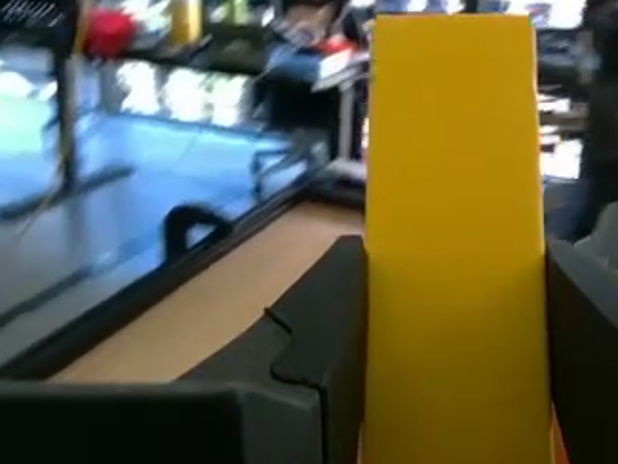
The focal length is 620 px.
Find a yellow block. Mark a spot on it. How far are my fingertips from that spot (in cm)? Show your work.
Where the fingertips would meet: pixel (454, 269), depth ≈ 11.0 cm
Yellow block: pixel (457, 442), depth ≈ 9.3 cm
Forward = object depth − fingertip depth = 9.3 − 11.0 = -1.7 cm
Right of the fingertips ≈ -0.1 cm
Down from the fingertips ≈ 2.3 cm
Straight-line distance = √(forward² + right² + down²) = √((-1.7)² + (-0.1)² + 2.3²) = 2.9 cm
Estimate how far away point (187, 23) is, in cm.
233.7
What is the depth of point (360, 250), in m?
0.098
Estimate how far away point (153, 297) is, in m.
0.527
